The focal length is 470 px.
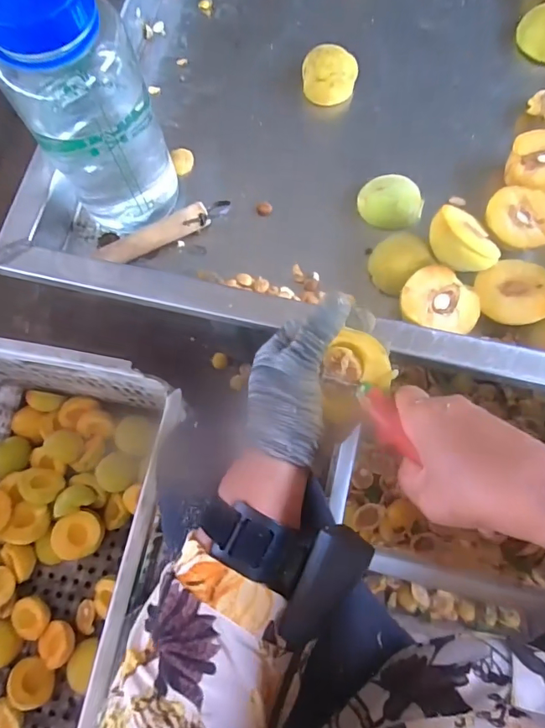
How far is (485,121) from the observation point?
0.492 m

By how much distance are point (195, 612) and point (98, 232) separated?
35.1cm

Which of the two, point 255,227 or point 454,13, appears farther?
point 454,13

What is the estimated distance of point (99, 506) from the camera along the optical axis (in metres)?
0.734

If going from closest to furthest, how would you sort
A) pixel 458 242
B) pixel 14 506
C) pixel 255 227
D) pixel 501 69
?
pixel 458 242 < pixel 255 227 < pixel 501 69 < pixel 14 506

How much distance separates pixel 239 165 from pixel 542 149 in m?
0.282

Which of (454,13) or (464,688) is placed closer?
(464,688)

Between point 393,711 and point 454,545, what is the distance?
288 millimetres

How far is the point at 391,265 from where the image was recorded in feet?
1.361

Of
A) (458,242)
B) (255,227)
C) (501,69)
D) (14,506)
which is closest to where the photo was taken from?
(458,242)

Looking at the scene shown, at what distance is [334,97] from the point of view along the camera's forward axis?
1.575ft

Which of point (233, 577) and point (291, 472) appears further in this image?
point (291, 472)

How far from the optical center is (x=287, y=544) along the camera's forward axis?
293 mm

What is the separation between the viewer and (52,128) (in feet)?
1.222

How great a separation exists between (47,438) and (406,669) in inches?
24.64

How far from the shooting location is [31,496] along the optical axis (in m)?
0.698

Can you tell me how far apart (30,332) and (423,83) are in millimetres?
735

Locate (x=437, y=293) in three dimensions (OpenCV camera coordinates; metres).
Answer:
(0.136, -0.058, 0.392)

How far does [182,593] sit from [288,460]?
0.317ft

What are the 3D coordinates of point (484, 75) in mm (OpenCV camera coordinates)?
(223, -304, 500)

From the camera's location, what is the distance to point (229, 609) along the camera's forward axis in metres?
0.268

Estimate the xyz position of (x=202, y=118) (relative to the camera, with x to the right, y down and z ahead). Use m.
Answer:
(-0.071, -0.249, 0.483)

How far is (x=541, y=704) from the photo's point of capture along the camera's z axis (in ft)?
0.951
